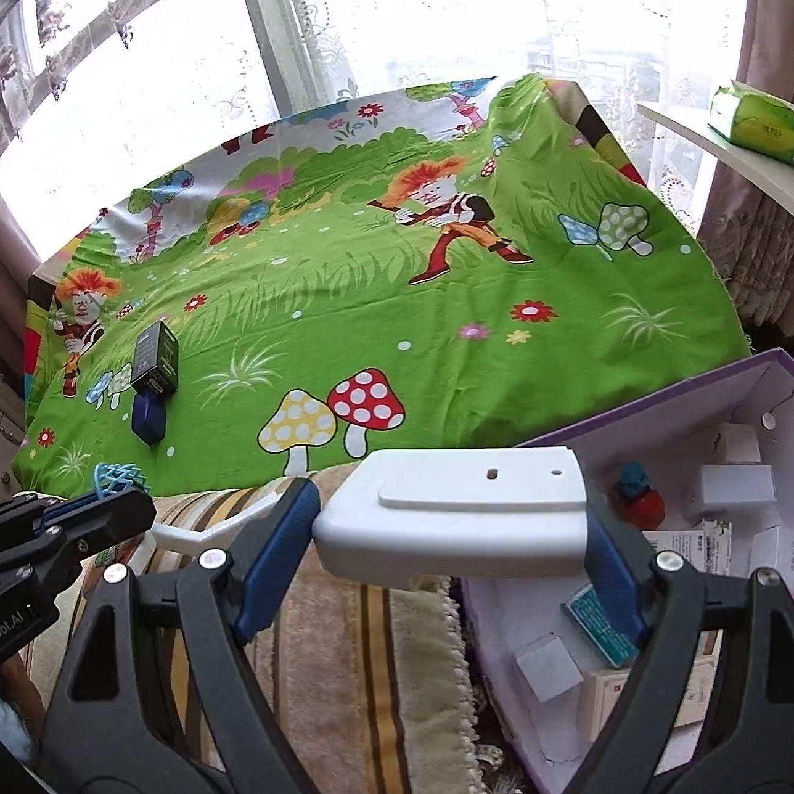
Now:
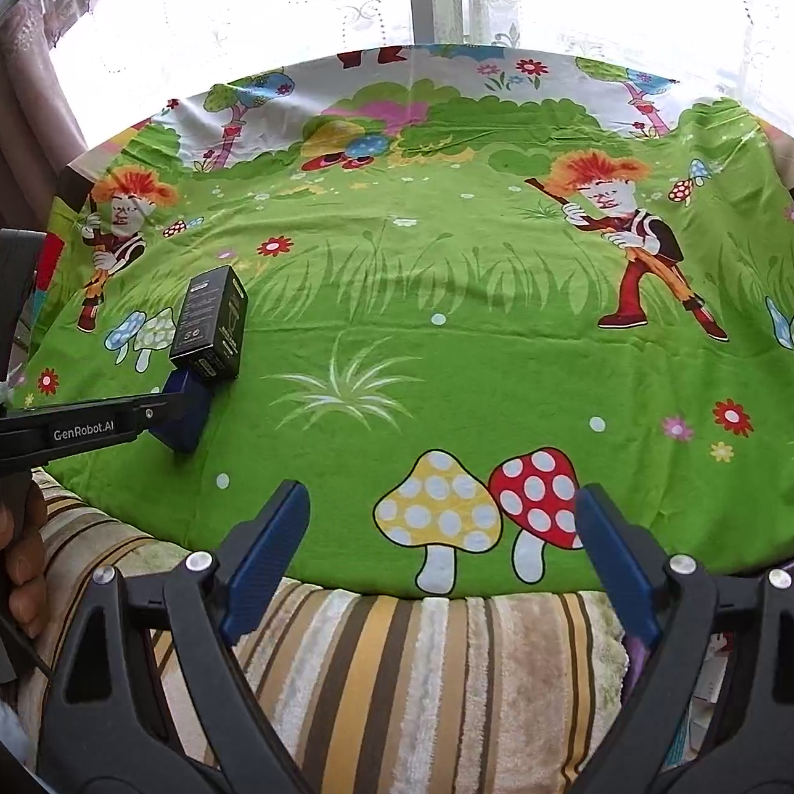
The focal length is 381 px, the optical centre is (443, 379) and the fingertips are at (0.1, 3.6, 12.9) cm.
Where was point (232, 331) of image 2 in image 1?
[170, 360]
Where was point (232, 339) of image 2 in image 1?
[170, 365]
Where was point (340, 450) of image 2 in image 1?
[238, 409]
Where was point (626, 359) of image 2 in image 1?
[430, 299]
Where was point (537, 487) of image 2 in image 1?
[360, 395]
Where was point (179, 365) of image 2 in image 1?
[138, 389]
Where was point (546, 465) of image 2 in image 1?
[365, 379]
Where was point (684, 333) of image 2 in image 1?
[487, 268]
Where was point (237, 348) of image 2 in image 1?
[174, 371]
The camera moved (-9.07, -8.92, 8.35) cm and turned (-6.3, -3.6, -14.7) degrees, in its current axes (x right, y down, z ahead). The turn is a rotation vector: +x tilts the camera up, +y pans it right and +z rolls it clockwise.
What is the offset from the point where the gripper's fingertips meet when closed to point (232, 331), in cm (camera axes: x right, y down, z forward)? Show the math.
Same point in image 1: (170, 360)
Lens distortion: too large to triangulate
Estimated depth: about 24.3 cm
Right of the camera: about -15.2 cm
Down from the camera: about -3.4 cm
From the fingertips = (right, down, depth) - fingertips = (-15.2, -3.4, 24.3) - (0.1, 3.6, 12.9) = (-15.3, -7.0, 11.4) cm
If I closed now, would that point be between the fingertips? no
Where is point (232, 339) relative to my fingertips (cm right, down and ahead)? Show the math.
Same point in image 1: (170, 365)
Lens distortion: too large to triangulate
Estimated depth: about 24.0 cm
Right of the camera: about -15.0 cm
Down from the camera: about -2.8 cm
From the fingertips = (right, down, depth) - fingertips = (-15.0, -2.8, 24.0) - (0.1, 3.6, 12.9) = (-15.1, -6.4, 11.1) cm
If I closed now, would that point be between the fingertips? no
